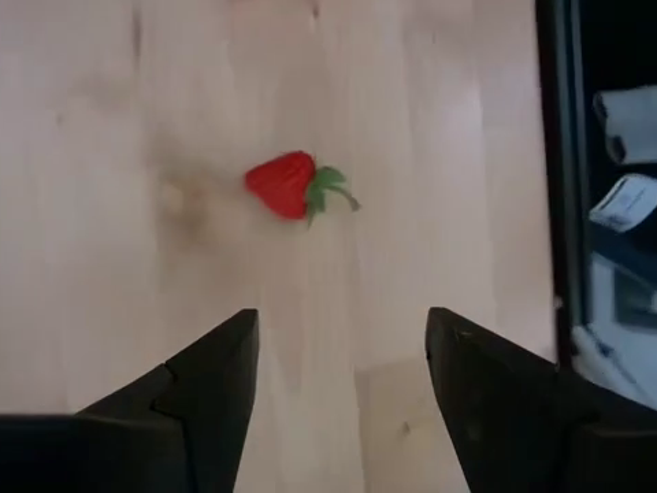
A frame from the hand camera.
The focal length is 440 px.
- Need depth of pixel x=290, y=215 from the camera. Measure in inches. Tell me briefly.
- Seen from the camera, pixel x=290, y=215 lies at a depth of 8.2in.
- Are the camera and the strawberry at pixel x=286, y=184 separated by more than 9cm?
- yes
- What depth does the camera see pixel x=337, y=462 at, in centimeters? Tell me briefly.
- The z-distance from the camera to pixel x=337, y=462 is 23.5cm.
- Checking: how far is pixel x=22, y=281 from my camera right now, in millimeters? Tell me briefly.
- From where the picture was taken, pixel x=22, y=281 is about 177mm away.
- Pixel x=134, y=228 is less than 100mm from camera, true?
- no
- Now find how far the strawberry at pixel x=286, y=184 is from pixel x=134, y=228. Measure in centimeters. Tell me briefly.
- From pixel x=134, y=228 to the strawberry at pixel x=286, y=184 it is 7.2cm.
